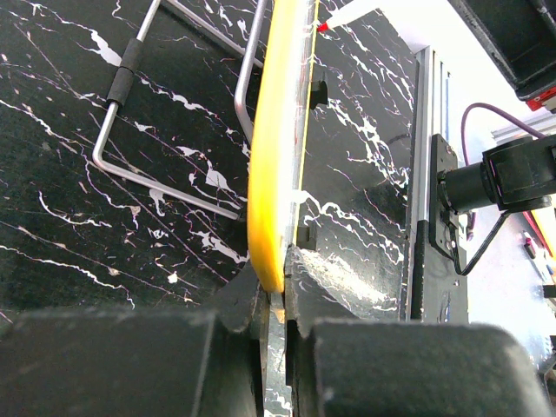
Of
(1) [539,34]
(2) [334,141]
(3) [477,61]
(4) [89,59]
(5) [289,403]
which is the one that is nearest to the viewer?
(1) [539,34]

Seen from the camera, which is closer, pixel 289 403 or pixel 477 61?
pixel 289 403

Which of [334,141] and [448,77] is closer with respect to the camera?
[334,141]

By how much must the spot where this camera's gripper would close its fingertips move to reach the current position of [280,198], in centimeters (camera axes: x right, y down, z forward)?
(0.2, -2.2, -7.2)

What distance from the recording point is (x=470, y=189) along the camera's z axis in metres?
0.458

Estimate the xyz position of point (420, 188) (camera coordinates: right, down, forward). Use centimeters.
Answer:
(20.0, -3.4, 48.0)

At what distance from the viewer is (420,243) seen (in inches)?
17.20

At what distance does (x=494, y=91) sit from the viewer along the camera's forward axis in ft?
2.350

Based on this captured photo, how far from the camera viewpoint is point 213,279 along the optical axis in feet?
0.771

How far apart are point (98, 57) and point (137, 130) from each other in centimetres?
5.2

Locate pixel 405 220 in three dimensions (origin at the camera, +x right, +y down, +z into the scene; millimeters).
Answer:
(159, 11, 426)

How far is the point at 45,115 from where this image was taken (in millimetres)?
191

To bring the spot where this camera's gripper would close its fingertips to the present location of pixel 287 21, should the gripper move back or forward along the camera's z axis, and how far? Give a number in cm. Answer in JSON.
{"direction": "back", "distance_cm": 6.6}

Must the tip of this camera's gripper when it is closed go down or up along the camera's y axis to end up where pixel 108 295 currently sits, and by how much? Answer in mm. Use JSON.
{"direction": "down", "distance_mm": 28}

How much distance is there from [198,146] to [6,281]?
141mm

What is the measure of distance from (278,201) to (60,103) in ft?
0.610

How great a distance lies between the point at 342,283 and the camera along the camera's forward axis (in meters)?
0.321

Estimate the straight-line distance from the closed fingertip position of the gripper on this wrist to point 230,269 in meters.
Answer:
0.105

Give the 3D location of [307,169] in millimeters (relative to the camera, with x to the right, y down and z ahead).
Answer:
(27, -40, 326)

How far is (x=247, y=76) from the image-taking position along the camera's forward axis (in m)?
0.290

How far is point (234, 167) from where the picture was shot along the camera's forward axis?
0.886 ft

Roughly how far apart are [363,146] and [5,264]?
34.8 cm

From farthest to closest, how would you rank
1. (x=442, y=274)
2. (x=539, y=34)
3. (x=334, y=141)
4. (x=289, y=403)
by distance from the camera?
(x=442, y=274), (x=334, y=141), (x=289, y=403), (x=539, y=34)

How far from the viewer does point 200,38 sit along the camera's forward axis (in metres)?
0.277

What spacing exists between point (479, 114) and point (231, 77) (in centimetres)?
65.5

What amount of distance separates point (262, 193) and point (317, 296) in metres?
0.038

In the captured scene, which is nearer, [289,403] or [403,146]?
[289,403]
